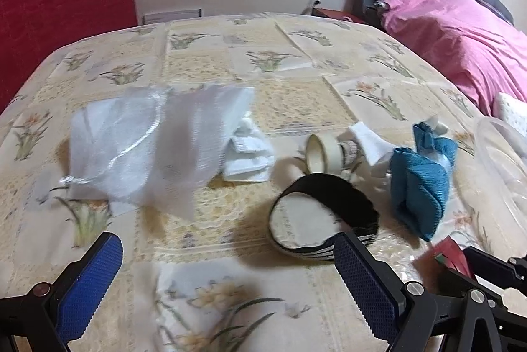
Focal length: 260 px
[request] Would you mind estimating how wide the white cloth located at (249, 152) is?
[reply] 3.5 cm
